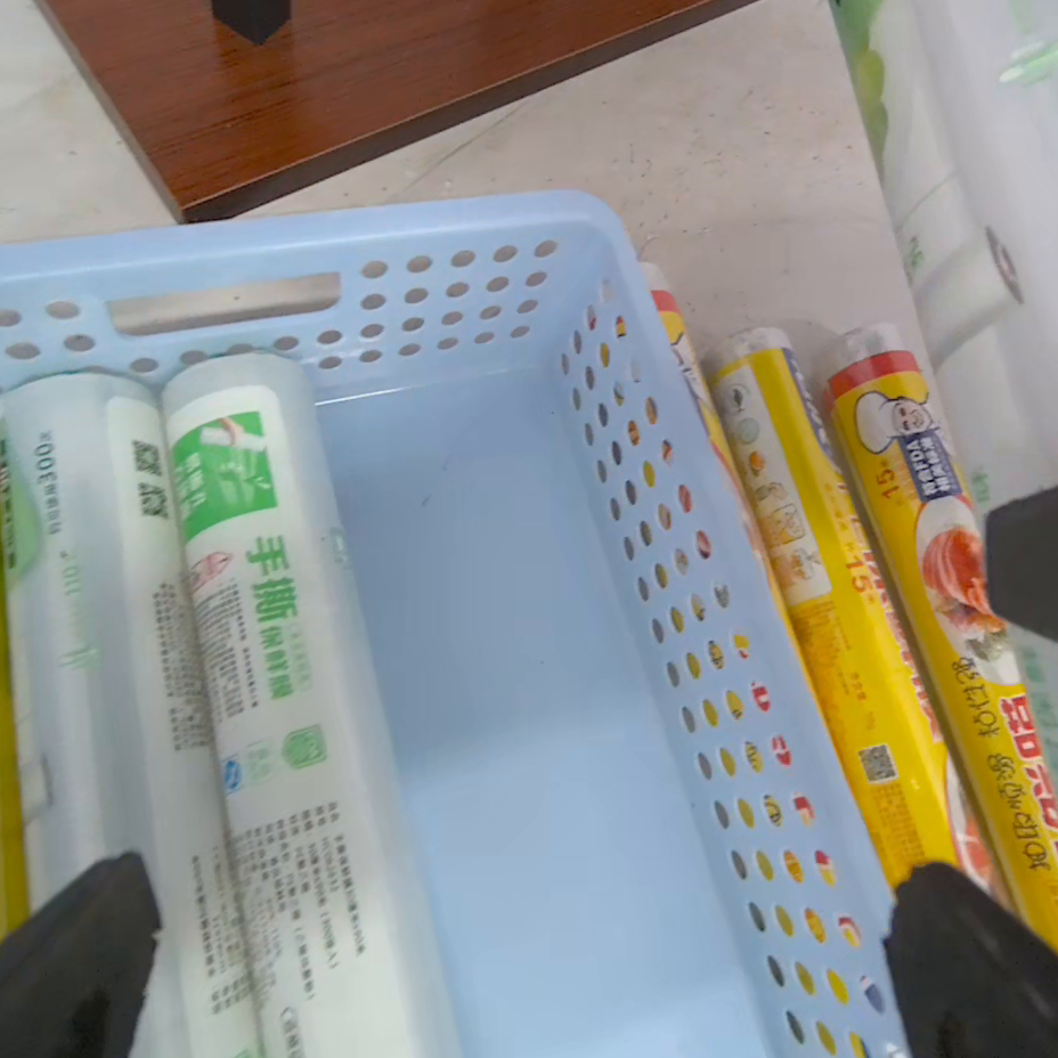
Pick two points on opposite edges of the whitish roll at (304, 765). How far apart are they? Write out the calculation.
Actual size ~ 4.5 cm
Edges: (223, 780), (391, 751)
Size in pixels = sqrt((391 - 223)**2 + (780 - 751)**2) = 170 px
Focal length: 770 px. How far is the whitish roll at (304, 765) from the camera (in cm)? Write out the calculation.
Depth = focal length * actual size / size in pixels = 770 * 4.5 / 170 = 20.4 cm
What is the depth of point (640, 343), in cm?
24.7
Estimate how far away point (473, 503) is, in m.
0.30
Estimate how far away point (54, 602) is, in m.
0.21
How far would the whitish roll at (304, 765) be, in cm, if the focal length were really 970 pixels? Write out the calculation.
Depth = focal length * actual size / size in pixels = 970 * 4.5 / 170 = 25.7 cm
